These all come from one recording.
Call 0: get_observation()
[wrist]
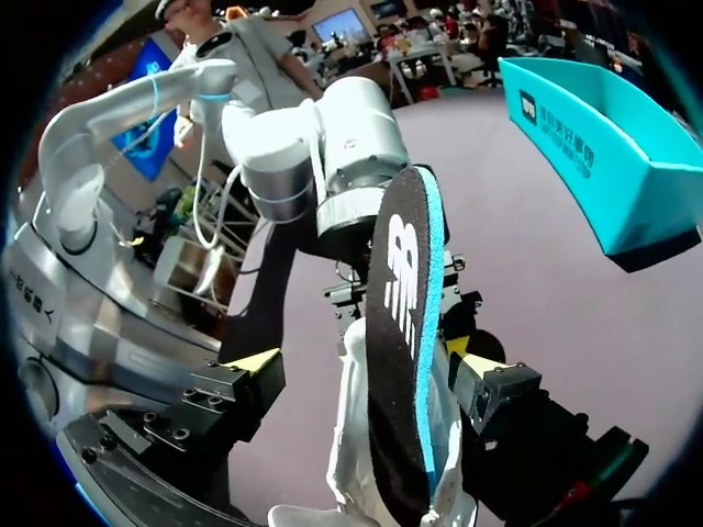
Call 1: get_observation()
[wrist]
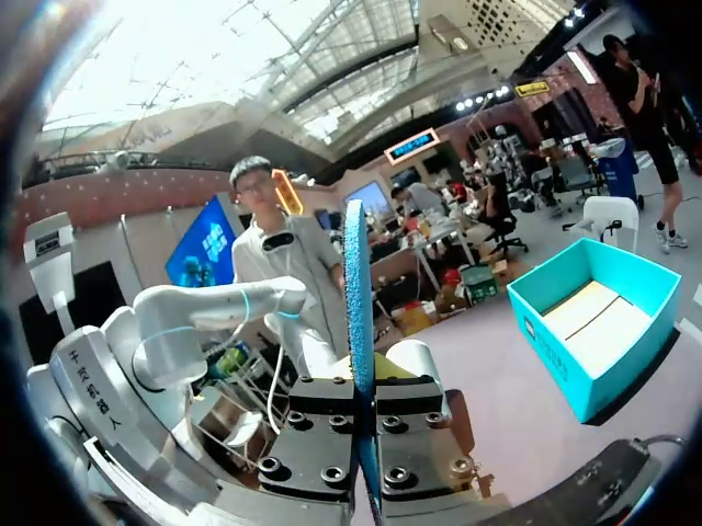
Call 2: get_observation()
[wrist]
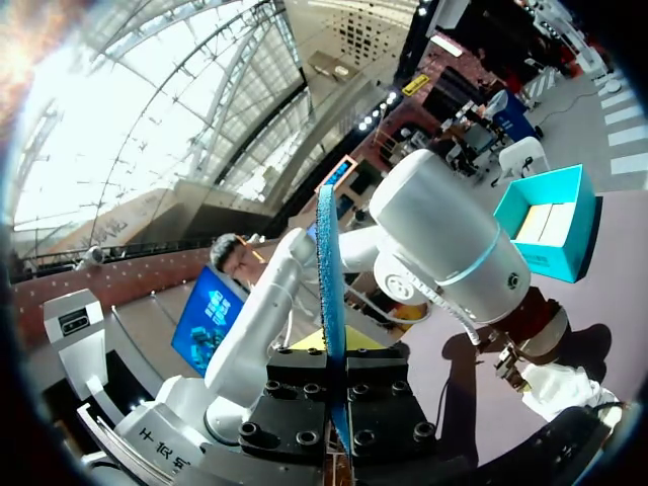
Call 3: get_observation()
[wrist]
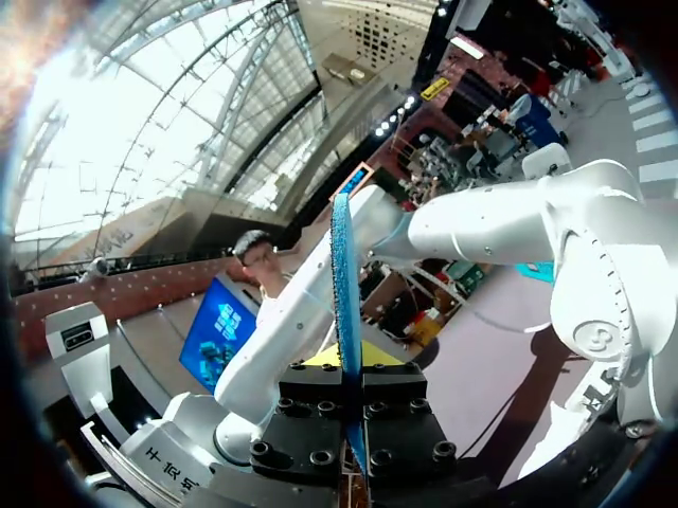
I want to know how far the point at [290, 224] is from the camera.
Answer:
7.36 meters
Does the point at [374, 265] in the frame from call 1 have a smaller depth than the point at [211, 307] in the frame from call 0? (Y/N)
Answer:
N
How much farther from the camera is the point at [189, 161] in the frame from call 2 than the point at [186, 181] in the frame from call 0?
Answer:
1.77 meters
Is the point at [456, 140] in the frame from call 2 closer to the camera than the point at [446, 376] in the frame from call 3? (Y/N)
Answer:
N
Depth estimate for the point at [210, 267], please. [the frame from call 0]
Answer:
1.44 meters
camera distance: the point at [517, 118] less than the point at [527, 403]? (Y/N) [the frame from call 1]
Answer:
N
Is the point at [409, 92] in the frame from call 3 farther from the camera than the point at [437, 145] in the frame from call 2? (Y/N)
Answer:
Y
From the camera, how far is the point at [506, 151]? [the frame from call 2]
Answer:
0.99 meters
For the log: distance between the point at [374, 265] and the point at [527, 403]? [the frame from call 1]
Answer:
2.38 meters
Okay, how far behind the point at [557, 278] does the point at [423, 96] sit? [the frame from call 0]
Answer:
1.41 meters
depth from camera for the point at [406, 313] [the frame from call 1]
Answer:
1.97 meters
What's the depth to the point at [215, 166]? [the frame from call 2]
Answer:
4.49 meters
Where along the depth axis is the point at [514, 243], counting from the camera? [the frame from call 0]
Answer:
0.23 meters
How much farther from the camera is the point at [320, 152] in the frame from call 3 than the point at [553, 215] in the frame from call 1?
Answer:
3.48 meters
